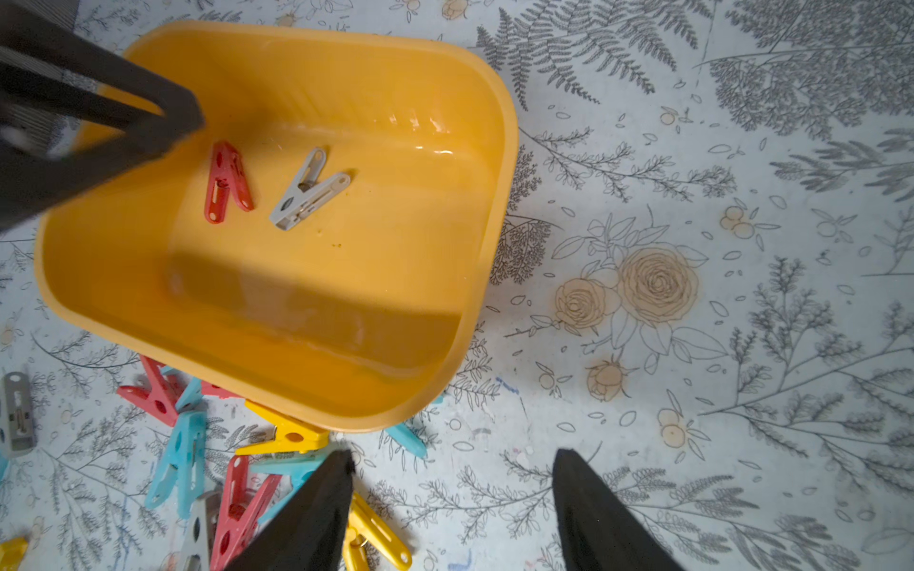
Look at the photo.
I need to line up with the red clothespin at [224, 182]. How far sideways? (Unit: metres)
Answer:
left 0.165 m
What's the distance from my viewpoint to the red clothespin at [224, 182]? (Unit: metres)
Answer:
0.230 m
From what the wrist cam shows, up or down to be dead-on the red clothespin at [224, 182]?
Answer:
up
